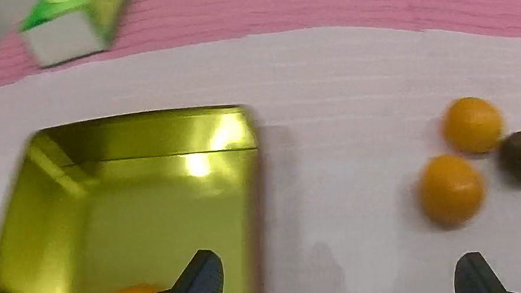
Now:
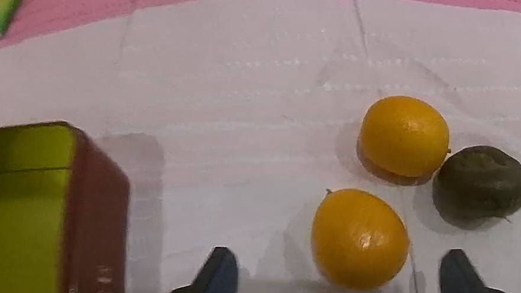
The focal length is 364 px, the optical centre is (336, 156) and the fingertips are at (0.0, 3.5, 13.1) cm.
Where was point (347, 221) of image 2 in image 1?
[447, 170]
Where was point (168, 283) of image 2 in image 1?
[310, 231]
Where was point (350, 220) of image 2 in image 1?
[449, 170]
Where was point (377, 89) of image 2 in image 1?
[448, 94]
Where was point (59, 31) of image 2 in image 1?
[174, 47]
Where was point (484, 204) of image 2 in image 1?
out of view
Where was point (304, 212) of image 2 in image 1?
[407, 176]
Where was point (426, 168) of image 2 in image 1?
[489, 146]
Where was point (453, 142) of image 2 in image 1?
[507, 129]
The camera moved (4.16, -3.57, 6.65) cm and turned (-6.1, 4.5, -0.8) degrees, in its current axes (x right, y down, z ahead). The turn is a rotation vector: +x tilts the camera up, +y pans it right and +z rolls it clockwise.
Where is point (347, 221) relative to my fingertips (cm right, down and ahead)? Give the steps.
Same point in image 1: (447, 170)
Lens distortion: small
Corrected for the turn = (447, 170) rotated by (6.1, -4.5, 0.8) degrees = (417, 133)
Shift in y = 133 - 221 = -88 px
Pixels from centre = 133 - 156 = -23 px
Depth = (focal length * move down - pixels from centre * move ahead) / shift = (364 * (-3.57) - (-23) * 6.65) / (-88) = (-1299.48 - (-152.95)) / (-88) = -1146.53 / (-88) = 13.0 cm
Right of the camera = (x - centre x) * depth / focal length = (347 - 336) * 13.0 / 364 = 0.4 cm
Down from the camera = (y - centre y) * depth / focal length = (221 - 156) * 13.0 / 364 = 2.3 cm
Offset = (right, down, depth) - fingertips = (0.4, 2.3, 13.0) - (0.0, 3.5, 13.1) = (0.4, -1.2, -0.1) cm
Between the fingers? maybe
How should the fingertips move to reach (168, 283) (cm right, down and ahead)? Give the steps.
Same point in image 1: (310, 231)
Lens distortion: too large to triangulate
Estimated depth ~ 14.3 cm
Right of the camera ~ -7.5 cm
Down from the camera ~ 5.7 cm
Offset = (right, down, depth) - fingertips = (-7.5, 5.7, 14.3) - (0.0, 3.5, 13.1) = (-7.5, 2.2, 1.2) cm
Between the fingers? no
